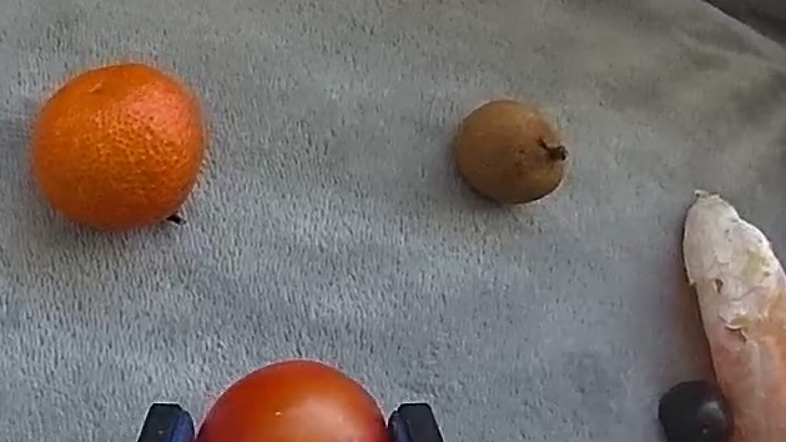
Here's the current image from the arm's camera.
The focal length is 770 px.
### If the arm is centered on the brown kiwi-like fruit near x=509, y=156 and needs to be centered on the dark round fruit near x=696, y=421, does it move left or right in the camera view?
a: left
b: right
b: right

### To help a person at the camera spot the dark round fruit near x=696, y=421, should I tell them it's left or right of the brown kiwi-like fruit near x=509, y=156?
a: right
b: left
a: right

